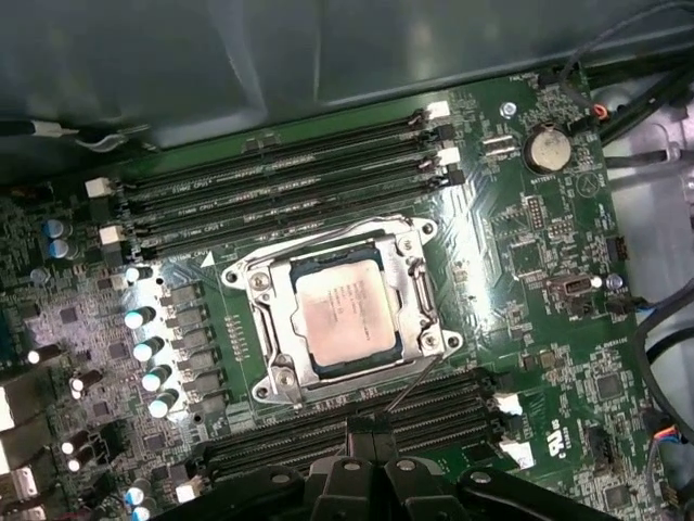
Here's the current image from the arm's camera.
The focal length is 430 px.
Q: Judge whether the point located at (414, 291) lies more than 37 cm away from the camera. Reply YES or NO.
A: NO
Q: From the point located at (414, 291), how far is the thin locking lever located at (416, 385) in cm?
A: 4.6 cm
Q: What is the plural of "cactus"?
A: The plural of "cactus" is "cacti" or "cactuses".
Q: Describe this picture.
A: A black gripper reaches toward a green circuit board with a processor in a metal socket frame, long black slots on two sides of it, and cables at the right edge.
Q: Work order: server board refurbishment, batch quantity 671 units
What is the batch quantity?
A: The batch quantity is 671 units.
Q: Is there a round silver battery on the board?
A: Yes, there is a round silver coin-shaped battery near the top right of the board.
